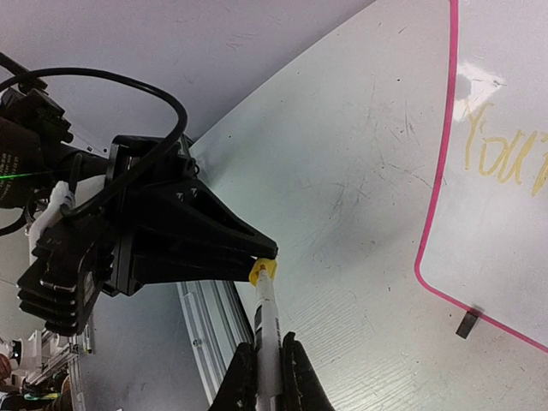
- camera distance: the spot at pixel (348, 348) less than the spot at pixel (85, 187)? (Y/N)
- N
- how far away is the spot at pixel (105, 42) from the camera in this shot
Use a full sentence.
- From where the picture was taken, the spot at pixel (105, 42) is about 18.3 inches away.
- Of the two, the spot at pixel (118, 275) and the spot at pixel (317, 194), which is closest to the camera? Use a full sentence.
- Of the spot at pixel (118, 275) and the spot at pixel (317, 194), the one in front from the camera's view is the spot at pixel (118, 275).
